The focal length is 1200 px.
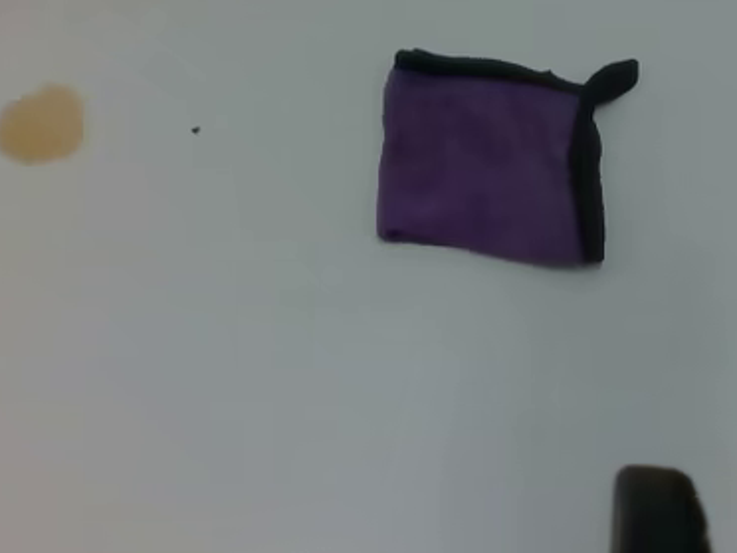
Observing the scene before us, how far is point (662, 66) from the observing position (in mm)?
636

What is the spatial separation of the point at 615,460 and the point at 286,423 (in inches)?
5.73

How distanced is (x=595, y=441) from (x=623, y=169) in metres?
0.148

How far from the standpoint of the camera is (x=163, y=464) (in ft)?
1.729

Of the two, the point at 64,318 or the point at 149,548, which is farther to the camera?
the point at 64,318

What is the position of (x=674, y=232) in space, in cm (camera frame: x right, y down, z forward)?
(15.1, -2.1, 58.6)

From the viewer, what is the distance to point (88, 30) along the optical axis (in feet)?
2.099

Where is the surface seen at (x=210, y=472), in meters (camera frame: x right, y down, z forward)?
(-0.066, 0.083, 0.525)

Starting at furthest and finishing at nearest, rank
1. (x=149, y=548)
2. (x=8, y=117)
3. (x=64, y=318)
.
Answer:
1. (x=8, y=117)
2. (x=64, y=318)
3. (x=149, y=548)

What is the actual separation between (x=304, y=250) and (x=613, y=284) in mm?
149

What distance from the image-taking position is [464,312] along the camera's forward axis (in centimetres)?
56.3

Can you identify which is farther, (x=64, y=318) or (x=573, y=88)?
(x=573, y=88)

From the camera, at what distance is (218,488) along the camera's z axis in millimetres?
522

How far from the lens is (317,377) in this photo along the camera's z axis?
1.792 ft

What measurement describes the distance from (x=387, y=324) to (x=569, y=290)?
89 mm

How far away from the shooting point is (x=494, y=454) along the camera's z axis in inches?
20.87

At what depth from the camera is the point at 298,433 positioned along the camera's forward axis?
53.4 centimetres

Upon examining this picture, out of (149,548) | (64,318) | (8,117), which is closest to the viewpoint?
(149,548)

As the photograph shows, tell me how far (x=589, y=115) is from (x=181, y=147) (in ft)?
0.677

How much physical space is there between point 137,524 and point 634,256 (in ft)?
0.848

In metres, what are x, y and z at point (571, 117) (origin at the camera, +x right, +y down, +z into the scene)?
(0.104, -0.081, 0.608)

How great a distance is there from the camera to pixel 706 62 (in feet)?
2.093

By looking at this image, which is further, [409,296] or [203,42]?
[203,42]
